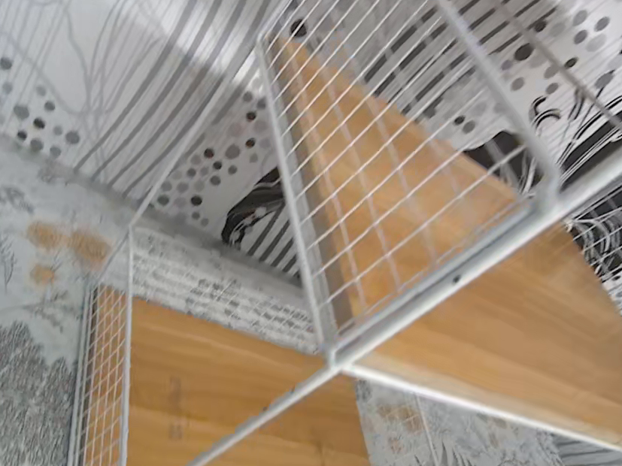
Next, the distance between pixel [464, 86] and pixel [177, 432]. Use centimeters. From pixel [464, 86] to pixel [177, 432] it is 39.1 cm.
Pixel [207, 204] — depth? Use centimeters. The range from the camera to pixel [207, 204] is 54.5 cm.
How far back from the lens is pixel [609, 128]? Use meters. The depth of pixel [609, 128] is 0.598 m.
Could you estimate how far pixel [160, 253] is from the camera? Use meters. The distance between the lens and pixel [160, 253] is 0.491 m.
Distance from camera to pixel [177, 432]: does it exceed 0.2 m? Yes.
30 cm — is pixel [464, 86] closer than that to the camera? No.
